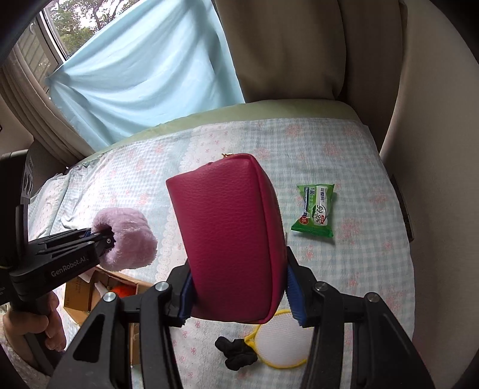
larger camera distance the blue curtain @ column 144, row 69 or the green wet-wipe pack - the blue curtain
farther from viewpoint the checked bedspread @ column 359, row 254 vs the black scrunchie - the checked bedspread
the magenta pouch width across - 2 in
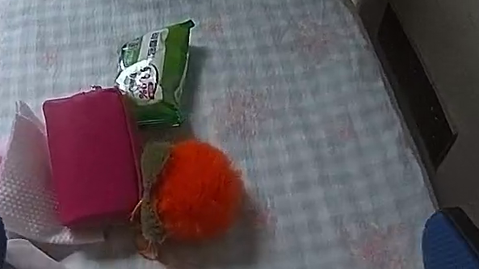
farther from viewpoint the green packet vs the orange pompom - the green packet
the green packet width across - 2 in
